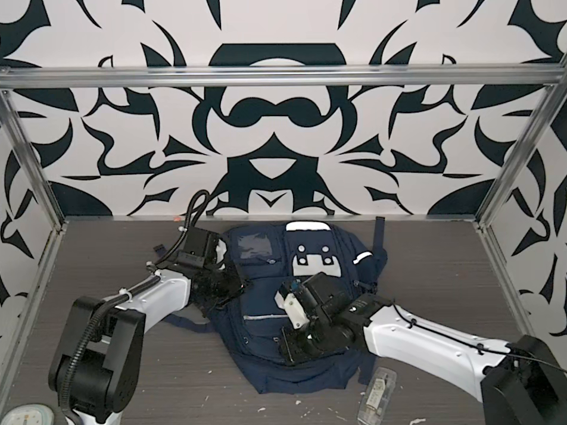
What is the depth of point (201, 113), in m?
1.044
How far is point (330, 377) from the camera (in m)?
0.902
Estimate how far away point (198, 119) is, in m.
1.058
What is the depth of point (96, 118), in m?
1.050
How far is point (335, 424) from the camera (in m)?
0.891
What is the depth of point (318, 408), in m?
0.907
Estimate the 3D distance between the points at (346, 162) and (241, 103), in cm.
31.4
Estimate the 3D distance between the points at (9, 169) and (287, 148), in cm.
66.0
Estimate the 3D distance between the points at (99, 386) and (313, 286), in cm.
34.5
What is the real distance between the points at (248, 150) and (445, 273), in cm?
57.9
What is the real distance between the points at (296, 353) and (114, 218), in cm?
75.1
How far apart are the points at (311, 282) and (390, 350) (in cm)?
16.0
